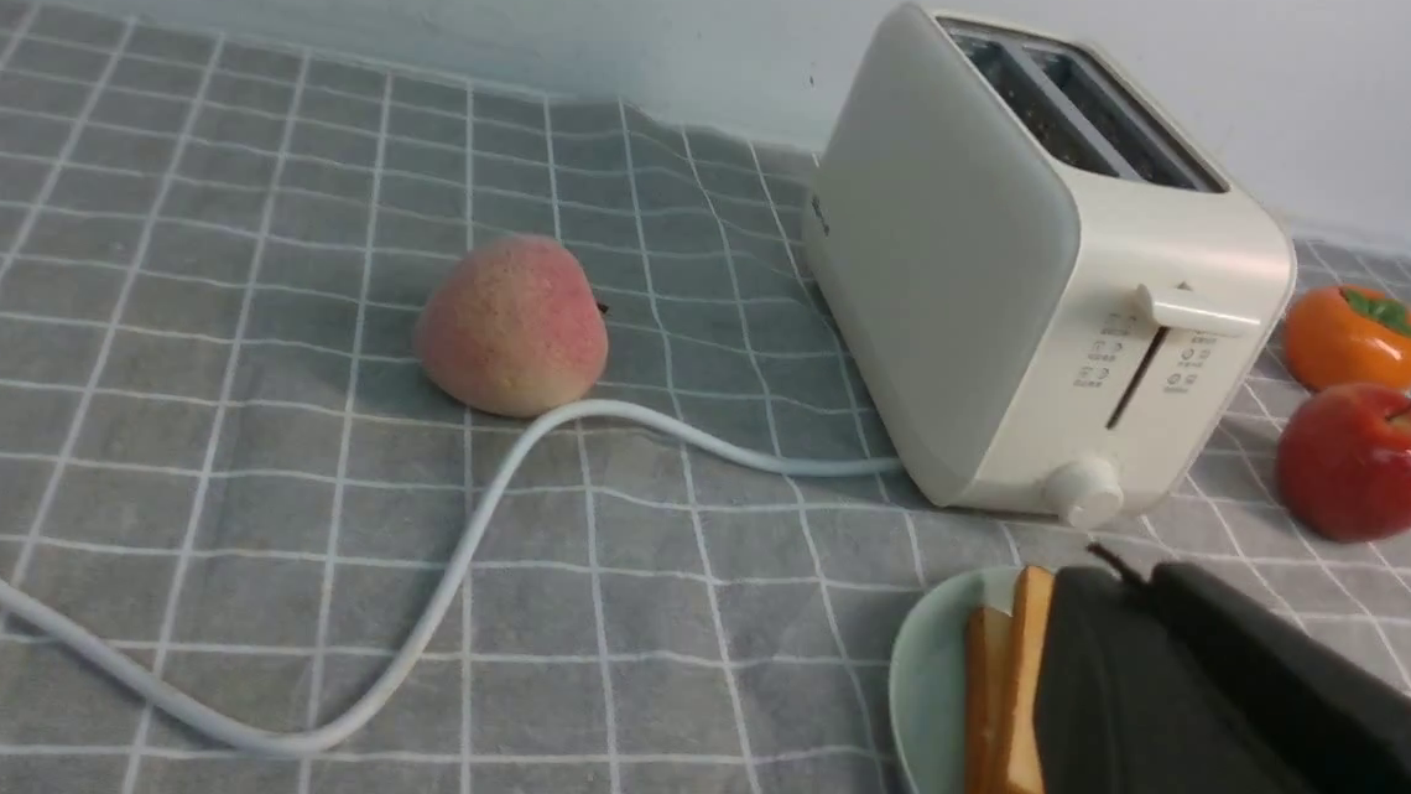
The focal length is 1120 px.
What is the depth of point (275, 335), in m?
0.46
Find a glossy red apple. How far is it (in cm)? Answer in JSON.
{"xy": [1365, 445], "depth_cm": 54.3}
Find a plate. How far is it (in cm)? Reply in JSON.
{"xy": [931, 641], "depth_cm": 42.7}
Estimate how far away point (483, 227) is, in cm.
57.2
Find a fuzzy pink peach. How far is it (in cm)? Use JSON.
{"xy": [508, 337], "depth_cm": 43.6}
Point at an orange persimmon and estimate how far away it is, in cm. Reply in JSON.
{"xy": [1360, 340], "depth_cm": 65.7}
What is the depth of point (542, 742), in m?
0.36
